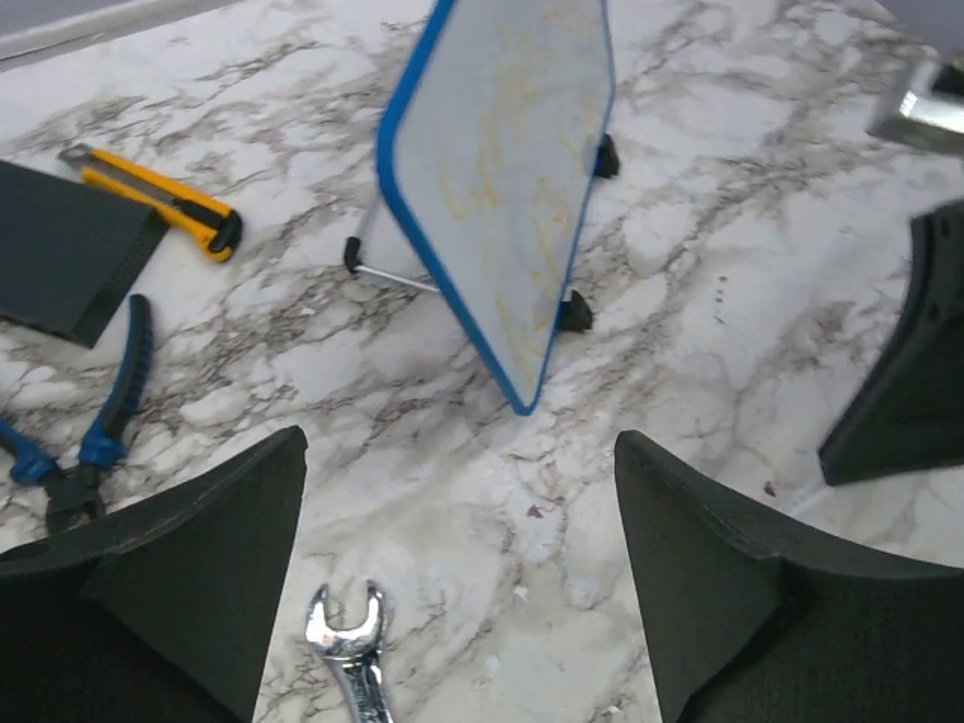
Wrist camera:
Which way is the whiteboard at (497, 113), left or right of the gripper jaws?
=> Right
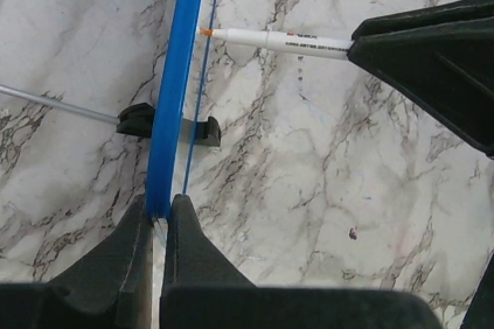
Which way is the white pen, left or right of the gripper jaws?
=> Right
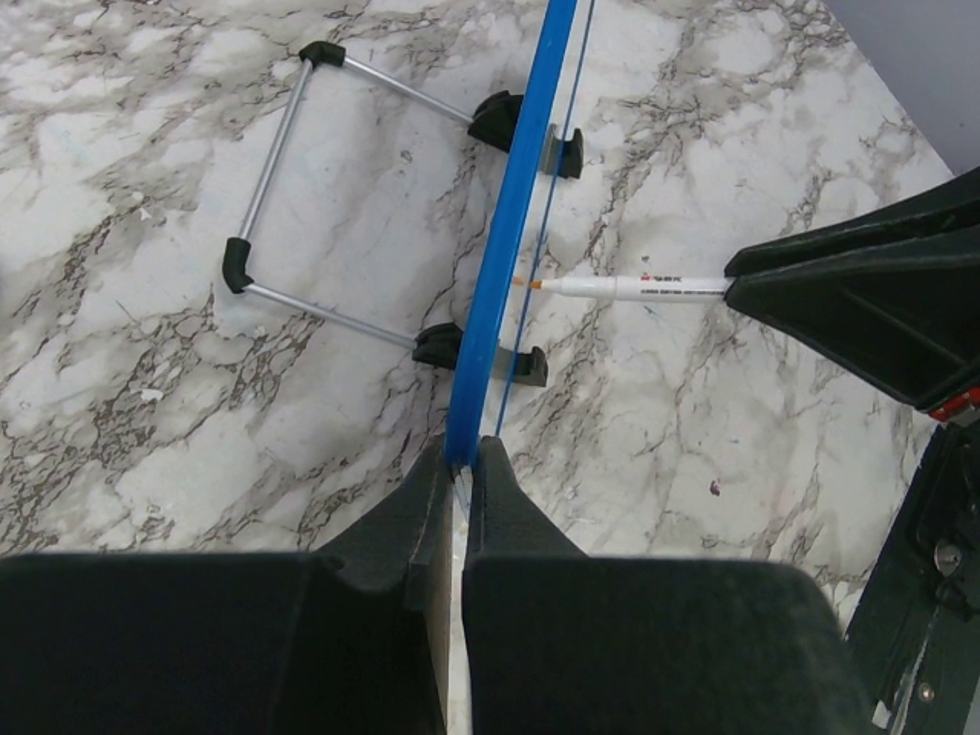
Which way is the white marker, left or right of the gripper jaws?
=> Right
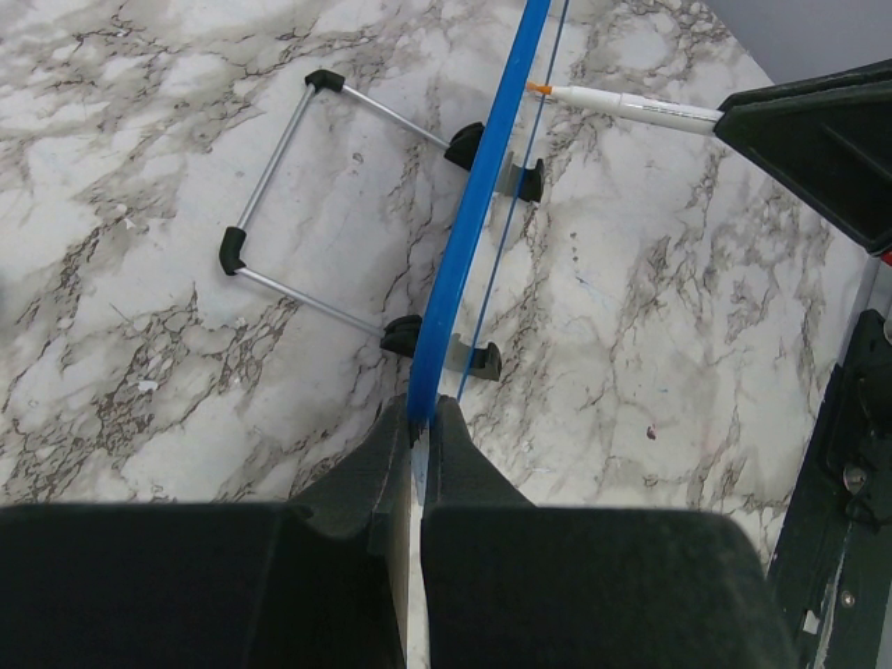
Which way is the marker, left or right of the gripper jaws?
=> Right
